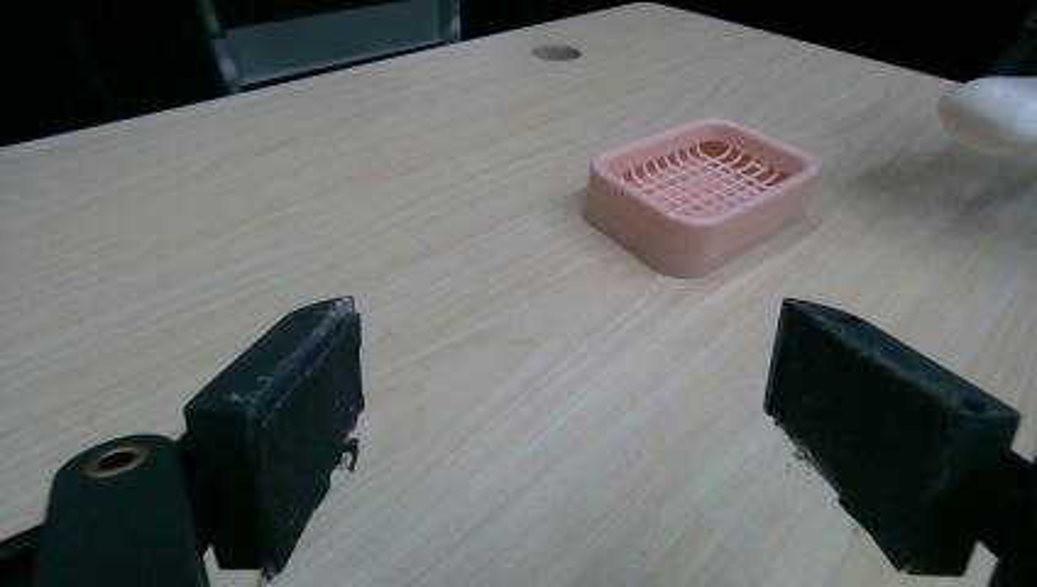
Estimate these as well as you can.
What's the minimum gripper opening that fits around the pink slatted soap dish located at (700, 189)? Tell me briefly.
The physical width of the pink slatted soap dish located at (700, 189) comes out to 130mm.
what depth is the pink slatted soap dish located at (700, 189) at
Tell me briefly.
In camera coordinates, the pink slatted soap dish located at (700, 189) has a depth of 308mm.
